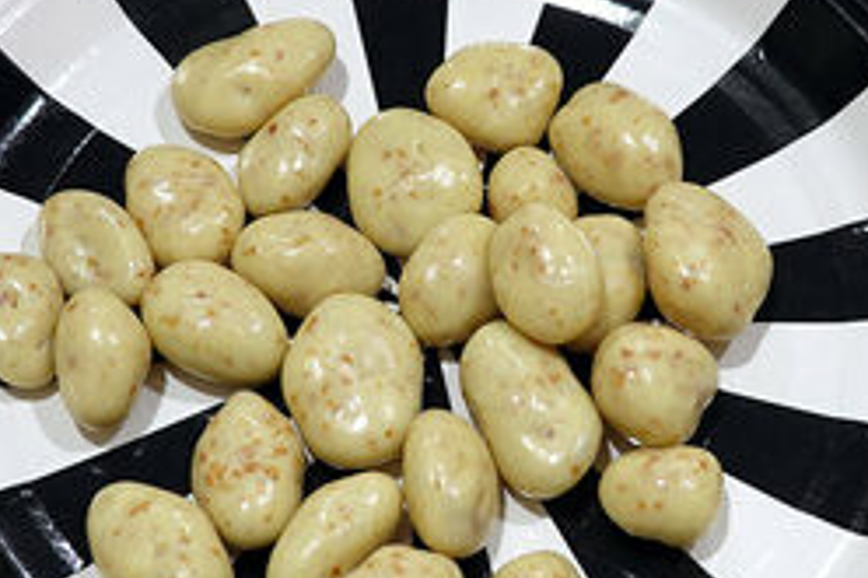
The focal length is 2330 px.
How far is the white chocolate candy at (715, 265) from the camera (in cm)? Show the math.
Endpoints: (707, 188), (708, 346)
Physical size: about 2.7 cm
Size in pixels = sqrt((708 - 707)^2 + (346 - 188)^2) = 158 px
Depth = focal length * physical size / size in pixels = 2330 * 2.7 / 158 = 39.8 cm
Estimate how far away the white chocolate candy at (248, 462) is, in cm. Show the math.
Endpoints: (248, 391), (248, 551)
Physical size: about 2.4 cm
Size in pixels = 551 - 391 = 160 px
Depth = focal length * physical size / size in pixels = 2330 * 2.4 / 160 = 35.0 cm
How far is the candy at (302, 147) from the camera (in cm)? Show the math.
Endpoints: (244, 207), (344, 107)
Physical size: about 2.6 cm
Size in pixels = sqrt((344 - 244)^2 + (207 - 107)^2) = 141 px
Depth = focal length * physical size / size in pixels = 2330 * 2.6 / 141 = 43.0 cm
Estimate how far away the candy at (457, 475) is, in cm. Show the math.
Endpoints: (450, 411), (450, 558)
Physical size: about 2.3 cm
Size in pixels = 558 - 411 = 147 px
Depth = focal length * physical size / size in pixels = 2330 * 2.3 / 147 = 36.5 cm
